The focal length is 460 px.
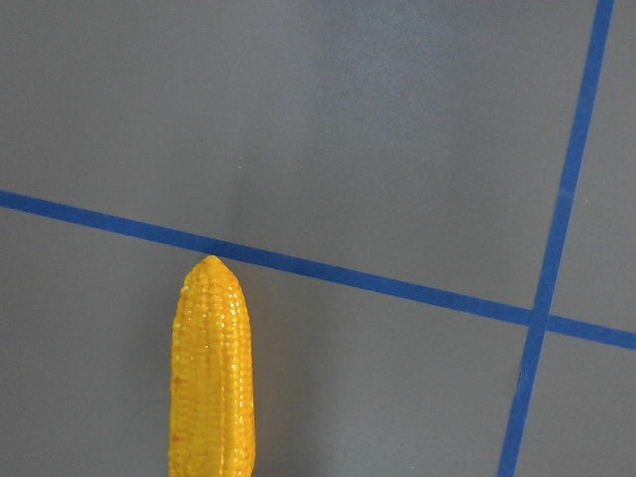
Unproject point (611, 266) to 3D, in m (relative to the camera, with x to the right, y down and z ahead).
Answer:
(0.178, 0.018, 0.277)

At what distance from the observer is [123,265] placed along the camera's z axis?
28.4 cm

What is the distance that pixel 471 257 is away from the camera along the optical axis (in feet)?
0.917

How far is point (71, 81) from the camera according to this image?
287mm

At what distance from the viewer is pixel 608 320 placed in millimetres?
277

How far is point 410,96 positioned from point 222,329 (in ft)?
0.583

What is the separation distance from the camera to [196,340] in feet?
0.807

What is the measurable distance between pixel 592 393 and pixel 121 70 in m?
0.351

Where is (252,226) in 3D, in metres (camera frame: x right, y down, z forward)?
(-0.040, -0.007, 0.283)

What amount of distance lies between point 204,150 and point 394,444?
21.5 centimetres

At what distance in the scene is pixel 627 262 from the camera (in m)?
0.277

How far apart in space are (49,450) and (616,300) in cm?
36.1

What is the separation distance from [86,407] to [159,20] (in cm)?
24.6

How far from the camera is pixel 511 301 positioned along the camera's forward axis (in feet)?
0.914

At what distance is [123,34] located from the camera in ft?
0.942

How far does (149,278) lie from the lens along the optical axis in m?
0.284

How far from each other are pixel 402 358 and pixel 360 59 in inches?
7.32

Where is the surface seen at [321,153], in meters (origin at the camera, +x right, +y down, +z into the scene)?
(0.002, -0.051, 0.283)
